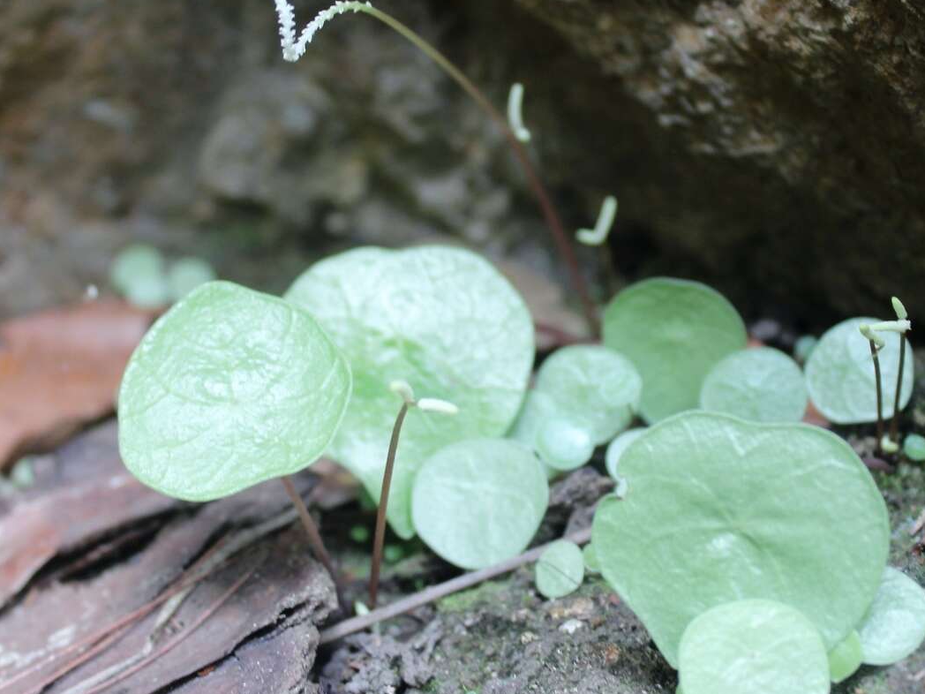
Query: The green round leaf near x=740, y=524: how wide (cm)?
Result: 2.7 cm.
Query: Which is the far one, the plant stem near x=520, y=156 or the green round leaf near x=740, y=524?
Result: The plant stem.
Query: Does the tiny green sprout near x=754, y=675 or the pale green leaf near x=420, y=347 sit farther from the camera?
Result: The pale green leaf.
